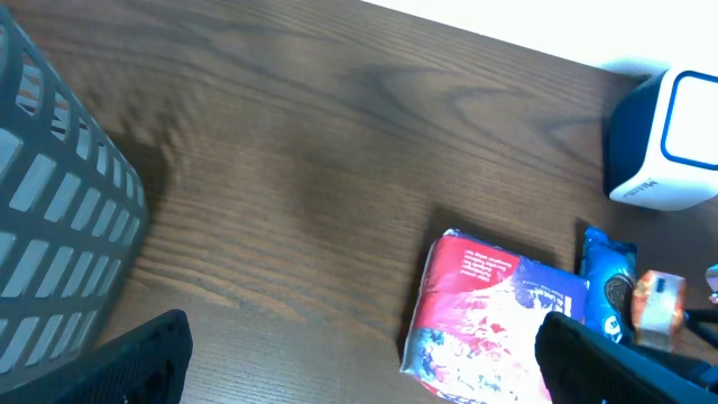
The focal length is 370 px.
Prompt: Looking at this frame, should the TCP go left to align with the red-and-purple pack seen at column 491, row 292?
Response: no

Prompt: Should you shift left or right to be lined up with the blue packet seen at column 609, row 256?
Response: Right, judging by the image.

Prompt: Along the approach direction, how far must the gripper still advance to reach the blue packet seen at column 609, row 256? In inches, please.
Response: Estimated 8.6 inches.

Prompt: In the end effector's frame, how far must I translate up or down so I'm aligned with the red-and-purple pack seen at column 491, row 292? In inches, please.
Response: You'd move 4.5 inches down.

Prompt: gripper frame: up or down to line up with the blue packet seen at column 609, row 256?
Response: Move down.

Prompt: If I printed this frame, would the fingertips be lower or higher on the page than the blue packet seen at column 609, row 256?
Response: In the frame, the fingertips appear lower than the blue packet seen at column 609, row 256.

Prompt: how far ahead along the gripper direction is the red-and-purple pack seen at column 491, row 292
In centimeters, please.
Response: 15.2 centimeters from the fingertips.

